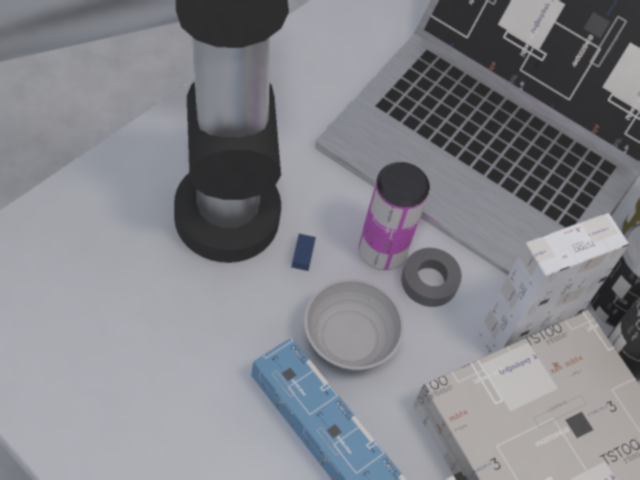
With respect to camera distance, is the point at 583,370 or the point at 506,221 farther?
the point at 506,221

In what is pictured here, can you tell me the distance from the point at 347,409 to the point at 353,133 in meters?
0.344

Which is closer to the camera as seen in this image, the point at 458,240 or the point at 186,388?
the point at 186,388

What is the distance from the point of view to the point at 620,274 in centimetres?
111.7

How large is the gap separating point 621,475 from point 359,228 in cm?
37.4

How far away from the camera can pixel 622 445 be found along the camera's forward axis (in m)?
1.056

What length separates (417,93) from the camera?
1299mm

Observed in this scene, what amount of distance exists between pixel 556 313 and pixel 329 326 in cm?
22.8

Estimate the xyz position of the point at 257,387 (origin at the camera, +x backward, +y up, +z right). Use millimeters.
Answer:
(-1104, -146, -62)

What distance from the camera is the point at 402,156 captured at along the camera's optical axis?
1252 mm

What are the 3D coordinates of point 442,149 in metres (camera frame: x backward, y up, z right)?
(-1.263, 0.103, 0.139)

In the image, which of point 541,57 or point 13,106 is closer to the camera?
point 541,57

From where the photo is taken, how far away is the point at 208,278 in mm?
1160

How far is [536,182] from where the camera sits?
1.253m

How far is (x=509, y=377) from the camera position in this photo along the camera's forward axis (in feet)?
3.542

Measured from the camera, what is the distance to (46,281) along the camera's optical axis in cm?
113.7

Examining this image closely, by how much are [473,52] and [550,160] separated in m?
0.163
